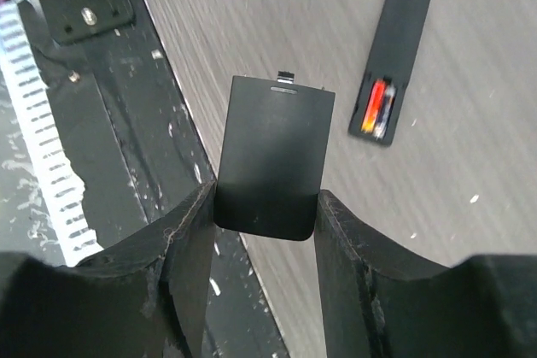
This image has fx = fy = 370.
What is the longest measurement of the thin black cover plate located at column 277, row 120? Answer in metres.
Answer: 0.055
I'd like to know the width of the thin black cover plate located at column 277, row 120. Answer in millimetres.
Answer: 37
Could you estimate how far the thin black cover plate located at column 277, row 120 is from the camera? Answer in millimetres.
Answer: 132
